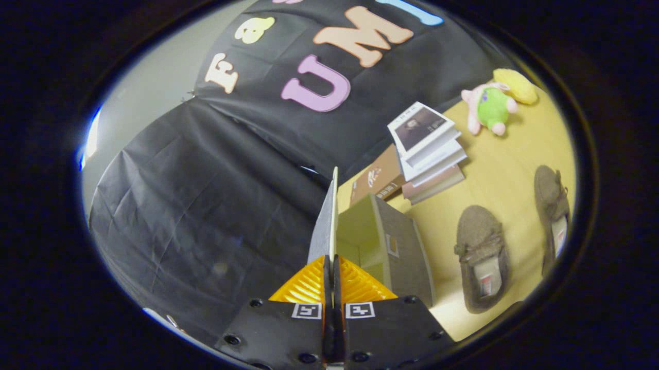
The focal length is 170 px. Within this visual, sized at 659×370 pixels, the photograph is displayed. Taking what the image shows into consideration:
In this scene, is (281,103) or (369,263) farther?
(281,103)

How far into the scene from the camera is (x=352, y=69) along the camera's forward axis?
1.970ft

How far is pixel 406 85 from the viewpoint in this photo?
587 mm

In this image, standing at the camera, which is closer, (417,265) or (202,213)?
(417,265)

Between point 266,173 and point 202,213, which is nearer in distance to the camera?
point 202,213

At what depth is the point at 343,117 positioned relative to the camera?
2.723 feet

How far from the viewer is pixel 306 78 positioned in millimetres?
692

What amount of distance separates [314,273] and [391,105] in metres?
0.87

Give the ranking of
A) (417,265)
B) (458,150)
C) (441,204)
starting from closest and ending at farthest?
(417,265), (458,150), (441,204)

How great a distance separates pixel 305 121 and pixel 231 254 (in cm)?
89.3

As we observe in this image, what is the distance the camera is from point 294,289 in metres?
0.09

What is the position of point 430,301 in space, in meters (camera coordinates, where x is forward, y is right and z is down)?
(0.197, 0.172, 0.224)

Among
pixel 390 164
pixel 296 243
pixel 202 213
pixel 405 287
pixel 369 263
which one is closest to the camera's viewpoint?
pixel 405 287

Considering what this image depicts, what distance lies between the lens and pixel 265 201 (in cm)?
84.7

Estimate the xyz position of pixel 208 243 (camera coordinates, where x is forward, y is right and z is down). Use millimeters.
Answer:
(550, -542, 257)

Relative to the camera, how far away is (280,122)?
931 mm

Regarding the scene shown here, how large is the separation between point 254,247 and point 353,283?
732 millimetres

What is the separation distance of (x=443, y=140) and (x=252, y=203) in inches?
33.58

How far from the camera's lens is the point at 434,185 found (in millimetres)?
371

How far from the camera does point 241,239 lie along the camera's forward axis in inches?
26.14

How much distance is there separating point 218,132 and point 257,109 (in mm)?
306

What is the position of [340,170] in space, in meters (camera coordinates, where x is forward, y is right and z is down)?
(1.092, 0.045, -0.159)

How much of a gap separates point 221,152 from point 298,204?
0.60 metres
